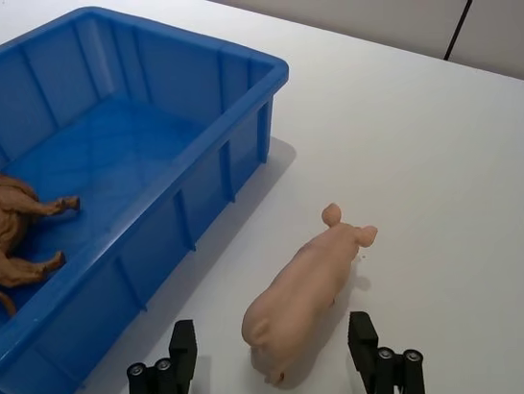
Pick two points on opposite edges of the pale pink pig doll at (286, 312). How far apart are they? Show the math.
True span ≈ 8.7 cm
Edges: (254, 366), (343, 222)
Apparent span = √((343 − 254)² + (366 − 222)²) = 169 px
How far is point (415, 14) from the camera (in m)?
0.393
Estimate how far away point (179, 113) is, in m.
0.313
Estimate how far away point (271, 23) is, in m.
0.439
